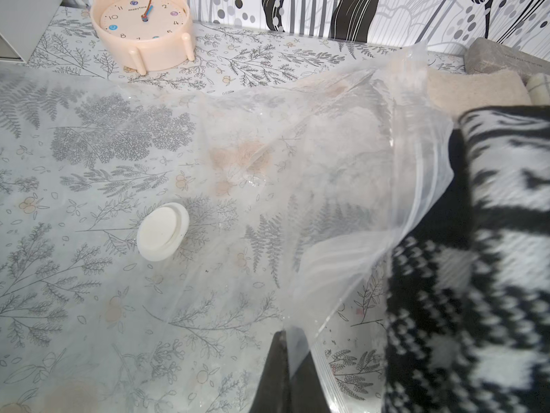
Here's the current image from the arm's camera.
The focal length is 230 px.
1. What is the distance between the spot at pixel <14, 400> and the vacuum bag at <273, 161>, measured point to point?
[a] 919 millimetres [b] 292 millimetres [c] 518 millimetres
[b]
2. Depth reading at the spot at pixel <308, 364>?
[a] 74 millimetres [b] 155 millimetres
[a]
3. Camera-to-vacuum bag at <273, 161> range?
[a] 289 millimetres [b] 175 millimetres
[a]
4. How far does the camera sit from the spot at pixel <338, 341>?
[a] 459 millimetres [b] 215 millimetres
[b]
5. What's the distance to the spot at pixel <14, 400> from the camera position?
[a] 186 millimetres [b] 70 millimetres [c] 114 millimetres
[a]
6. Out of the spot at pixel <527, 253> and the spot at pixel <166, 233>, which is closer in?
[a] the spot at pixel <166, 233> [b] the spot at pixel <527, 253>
[b]
